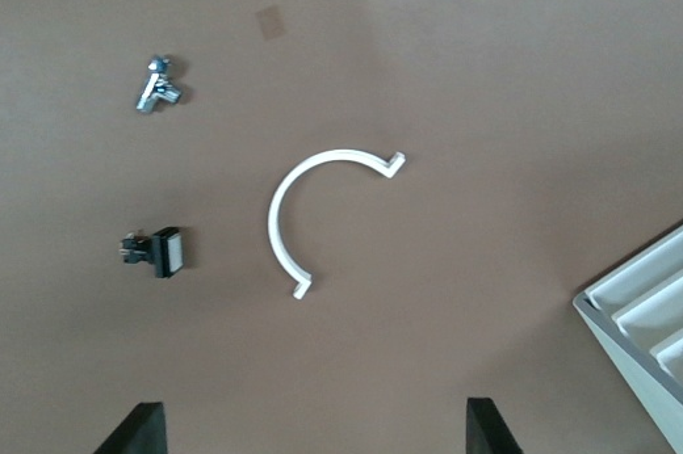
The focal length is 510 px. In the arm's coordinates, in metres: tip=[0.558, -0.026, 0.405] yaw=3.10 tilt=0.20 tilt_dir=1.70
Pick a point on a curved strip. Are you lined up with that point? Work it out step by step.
Curved strip: at (386, 167)
Going straight down, the gripper lands at: (328, 170)
Offset right in the picture ≈ 0.063 m
Offset up in the picture ≈ 0.005 m
Picture right, in the arm's axes = (cos(yaw), sin(yaw)) = (cos(3.10), sin(3.10)) = (-0.999, 0.042)
Picture up, in the arm's axes = (-sin(yaw), cos(yaw)) = (-0.042, -0.999)
Move = offset right × picture right + offset up × picture up = 0.063 × (-0.999, 0.042) + 0.005 × (-0.042, -0.999) = (-0.063, -0.002) m
Goal = tip + move = (0.558, -0.026) + (-0.063, -0.002) = (0.495, -0.028) m
Distance to move = √((-0.063)² + (-0.002)²) = 0.063 m
Lined up (within 0.02 m)? 0.063 ≥ 0.02, so no
